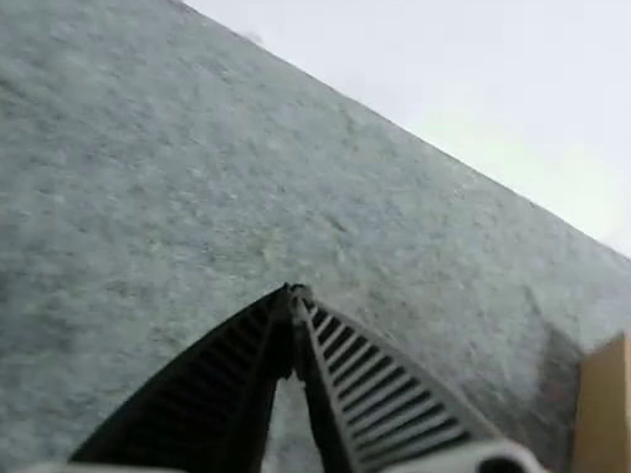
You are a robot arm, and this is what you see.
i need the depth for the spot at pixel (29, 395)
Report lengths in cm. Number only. 18.8
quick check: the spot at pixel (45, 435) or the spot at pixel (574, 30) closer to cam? spot at pixel (45, 435)
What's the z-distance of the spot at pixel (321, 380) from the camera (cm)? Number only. 10.2
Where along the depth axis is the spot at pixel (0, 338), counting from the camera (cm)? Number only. 19.4
